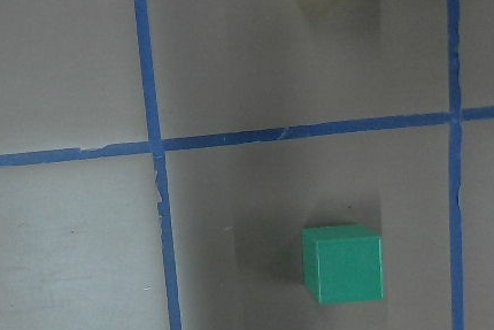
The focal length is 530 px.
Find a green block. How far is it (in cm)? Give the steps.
Location: (344, 259)
Edge pixels: (305, 265), (380, 262)
Apparent span = √((380 − 305)² + (265 − 262)²) = 75 px
True span ≈ 5.7 cm
Depth = focal length × true span ÷ apparent span = 530 × 5.7 ÷ 75 = 40.3 cm
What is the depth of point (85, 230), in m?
0.446
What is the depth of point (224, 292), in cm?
45.2
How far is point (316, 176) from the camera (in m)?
0.437
